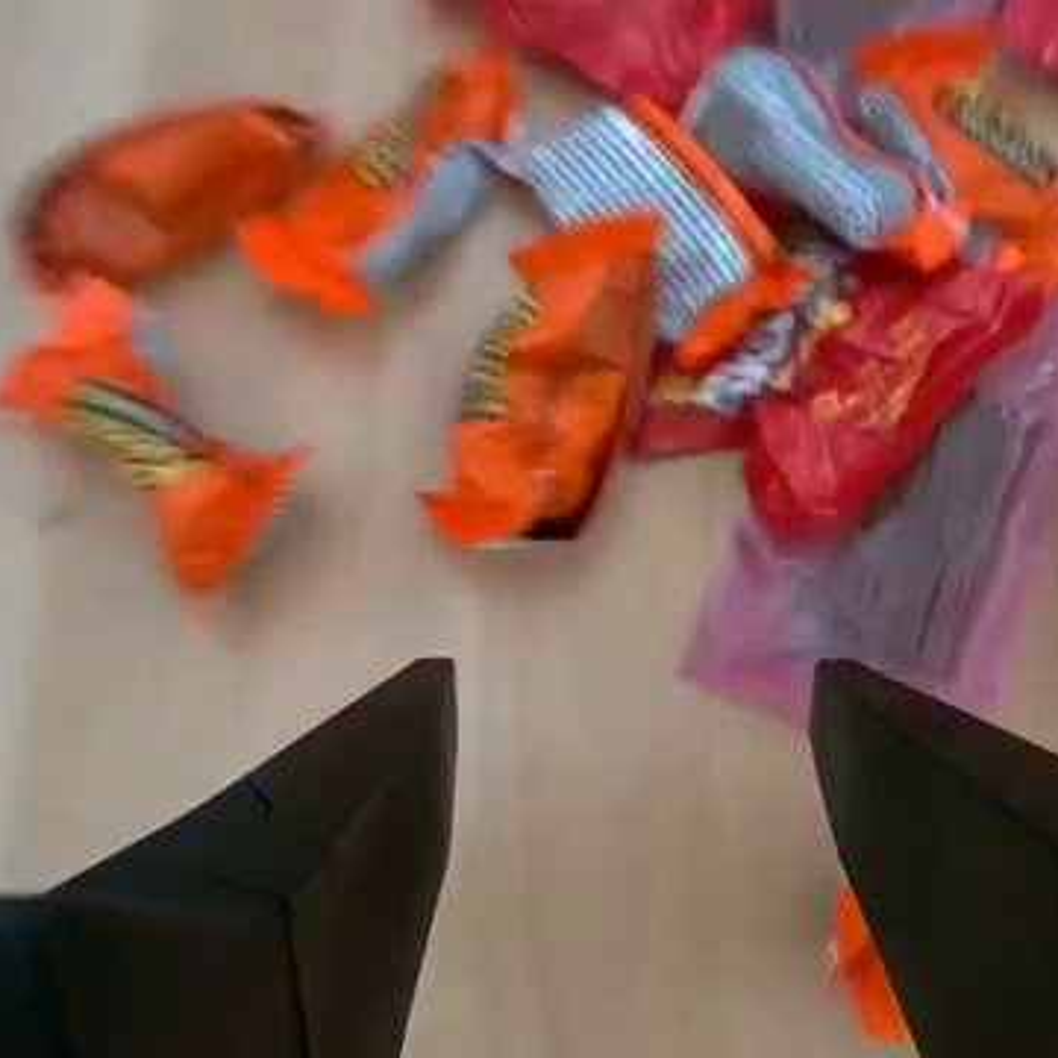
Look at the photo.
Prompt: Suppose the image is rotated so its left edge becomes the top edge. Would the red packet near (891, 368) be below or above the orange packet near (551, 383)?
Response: below

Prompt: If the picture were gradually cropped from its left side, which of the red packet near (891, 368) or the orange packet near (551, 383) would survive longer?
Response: the red packet

